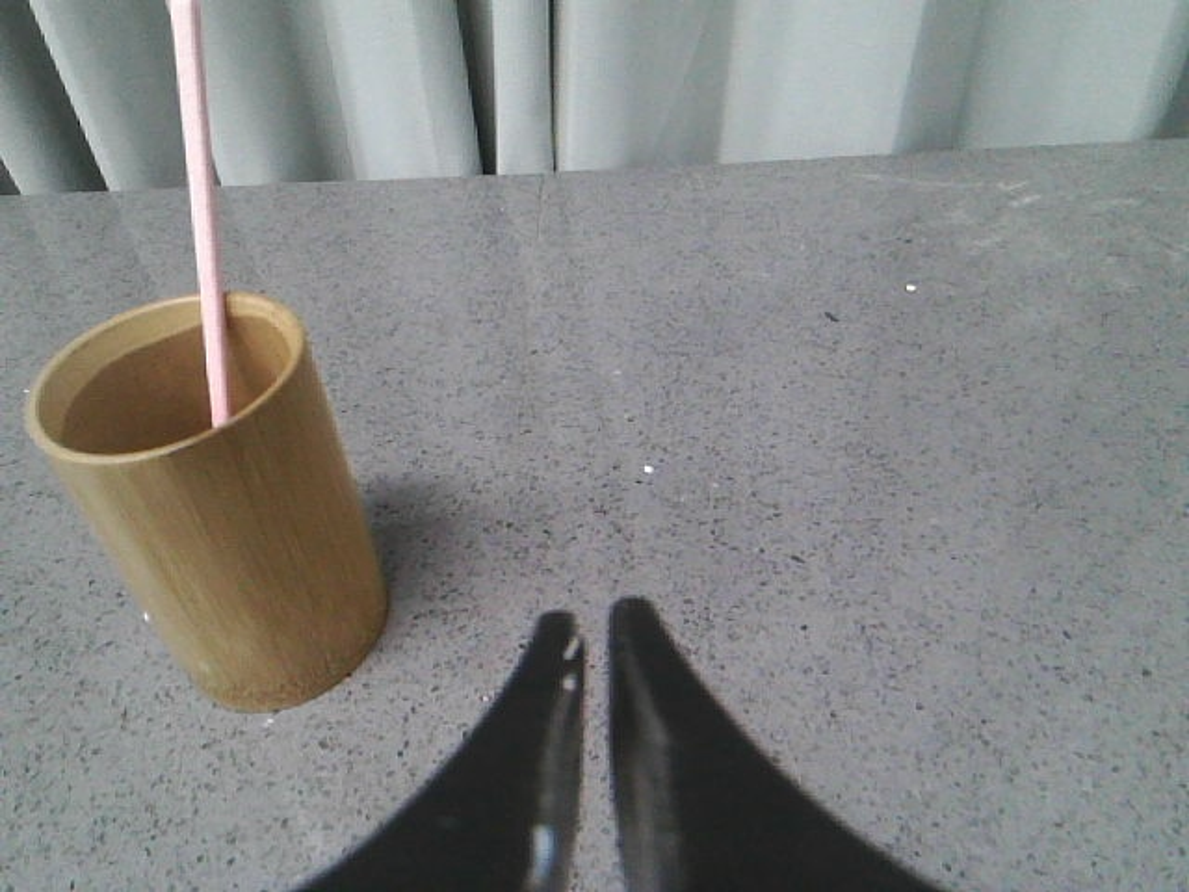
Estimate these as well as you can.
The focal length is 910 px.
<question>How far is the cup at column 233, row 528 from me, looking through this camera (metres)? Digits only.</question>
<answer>0.270</answer>
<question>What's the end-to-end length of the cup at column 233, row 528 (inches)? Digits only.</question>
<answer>5.7</answer>
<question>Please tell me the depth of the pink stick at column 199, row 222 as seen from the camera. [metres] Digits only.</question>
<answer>0.296</answer>
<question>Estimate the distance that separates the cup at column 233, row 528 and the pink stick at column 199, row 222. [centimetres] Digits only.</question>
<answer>10.1</answer>
